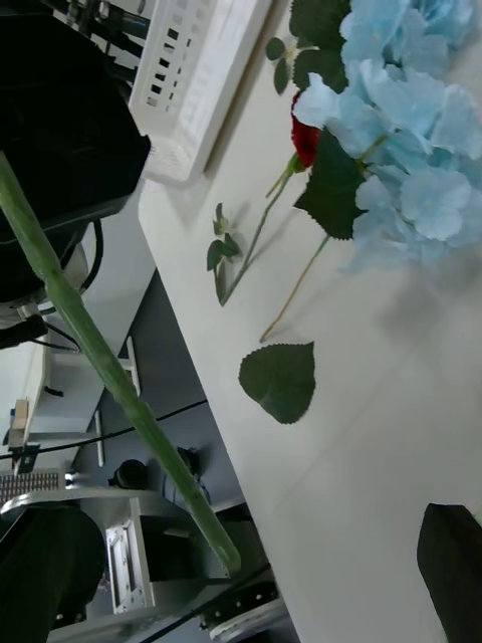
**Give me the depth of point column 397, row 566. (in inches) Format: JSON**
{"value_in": 11.9}

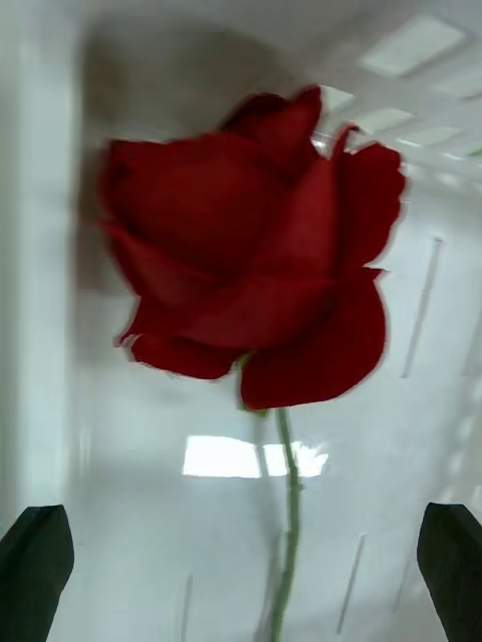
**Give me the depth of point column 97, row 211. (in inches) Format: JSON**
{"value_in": 5.5}

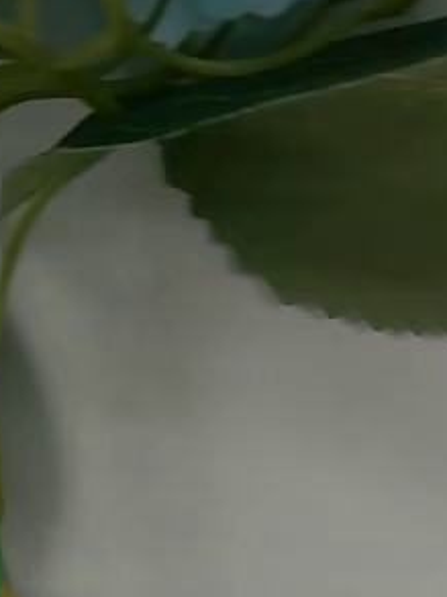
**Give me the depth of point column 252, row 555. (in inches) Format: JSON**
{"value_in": 5.5}

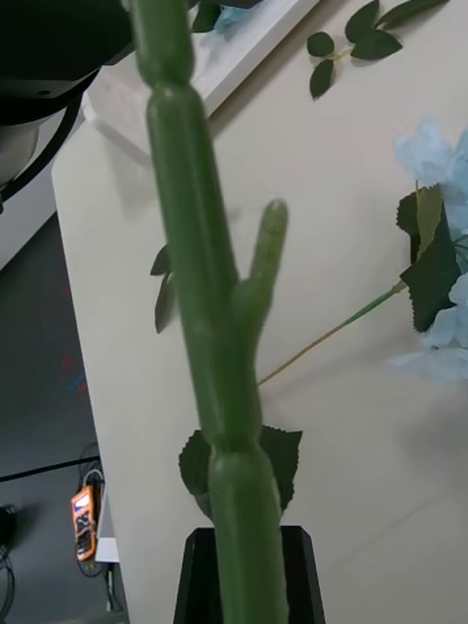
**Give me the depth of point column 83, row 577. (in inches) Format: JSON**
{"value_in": 61.1}

